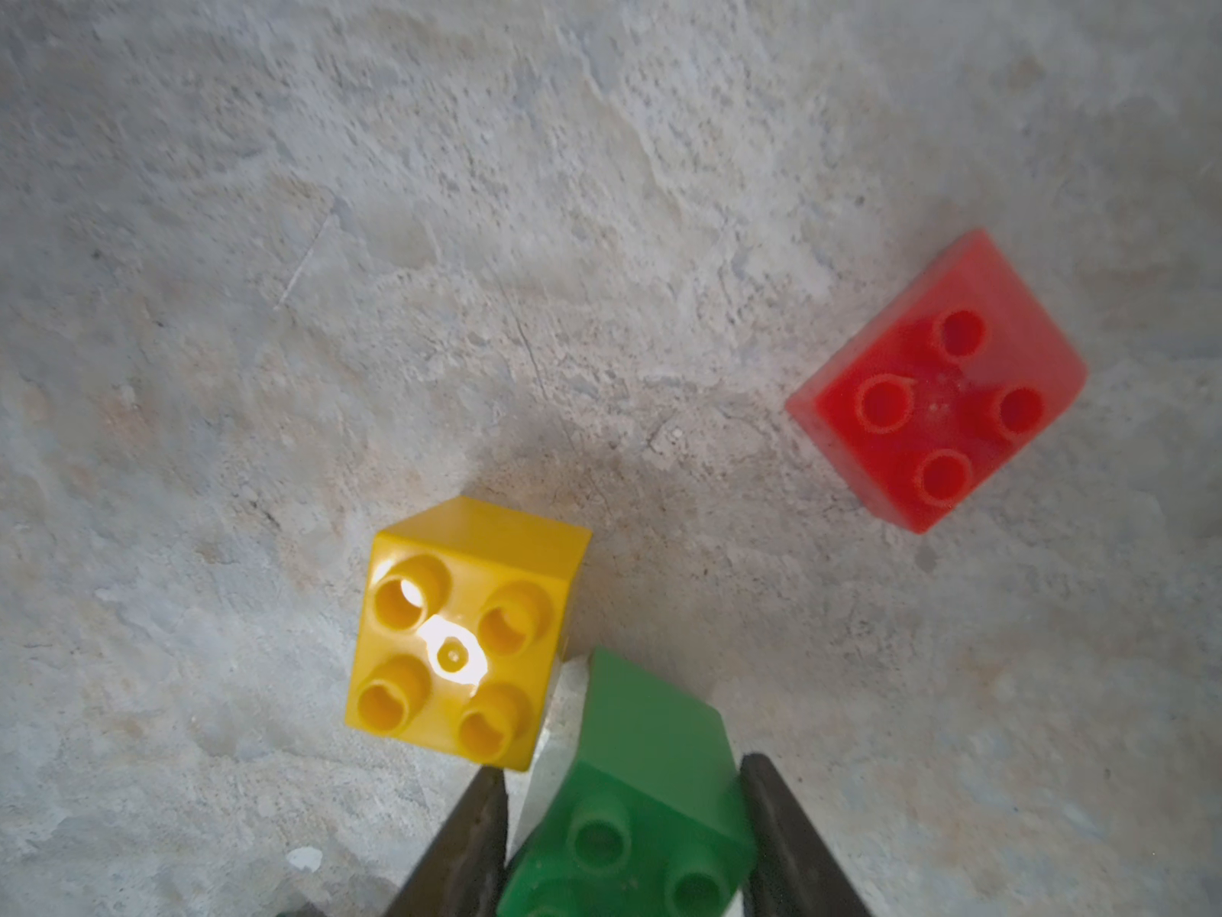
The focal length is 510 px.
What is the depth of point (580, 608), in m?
0.119
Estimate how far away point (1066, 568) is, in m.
0.113
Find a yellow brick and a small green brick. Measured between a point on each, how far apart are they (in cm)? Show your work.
Yellow brick: pixel (463, 619), depth ≈ 8.2 cm
Small green brick: pixel (641, 845), depth ≈ 7.6 cm
Difference in the image plane ≈ 4.1 cm
Depth difference = 8.2 − 7.6 = 0.6 cm
Distance = √(difference in the image plane² + depth difference²) = √(4.1² + 0.6²) = 4.1 cm
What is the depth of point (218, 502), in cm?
12.0
